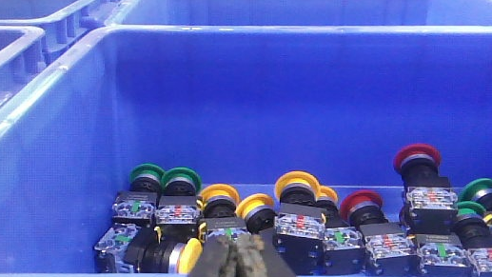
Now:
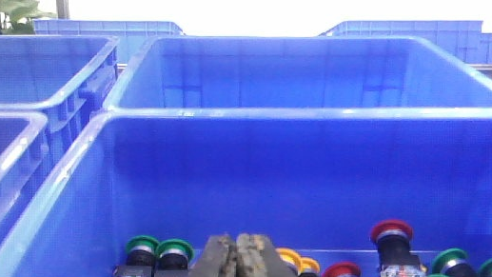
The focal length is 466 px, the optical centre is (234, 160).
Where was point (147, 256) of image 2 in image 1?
[151, 184]
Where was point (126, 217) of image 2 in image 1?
[129, 144]
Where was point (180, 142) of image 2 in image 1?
[187, 60]
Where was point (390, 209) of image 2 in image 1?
[414, 139]
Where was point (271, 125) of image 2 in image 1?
[286, 40]
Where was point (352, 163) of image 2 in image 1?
[374, 85]
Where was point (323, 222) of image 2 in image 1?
[341, 153]
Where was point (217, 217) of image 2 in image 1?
[227, 147]
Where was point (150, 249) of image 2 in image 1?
[156, 178]
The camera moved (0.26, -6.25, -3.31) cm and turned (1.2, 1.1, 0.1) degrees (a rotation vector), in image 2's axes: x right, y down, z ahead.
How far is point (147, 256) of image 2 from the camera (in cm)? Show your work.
Same point in image 1: (151, 184)
Lens distortion: small
Corrected for the turn = (151, 184) rotated by (-1.2, -1.1, -0.1) degrees = (142, 194)
Parallax in y = 194 - 256 = -62 px
Pixels from centre = 194 - 160 = 34 px
Depth = (focal length · move down - pixels from centre · move ahead) / parallax = (466 · (-6.25) - 34 · (-3.31)) / (-62) = (-2912.5 - (-112.54)) / (-62) = -2799.96 / (-62) = 45.2 cm
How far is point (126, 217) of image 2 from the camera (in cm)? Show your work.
Same point in image 1: (129, 144)
Lens distortion: small
Corrected for the turn = (129, 144) rotated by (-1.2, -1.1, -0.1) degrees = (120, 154)
Parallax in y = 154 - 217 = -63 px
Pixels from centre = 154 - 160 = -6 px
Depth = (focal length · move down - pixels from centre · move ahead) / parallax = (466 · (-6.25) - (-6) · (-3.31)) / (-63) = (-2912.5 - 19.86) / (-63) = -2932.36 / (-63) = 46.5 cm
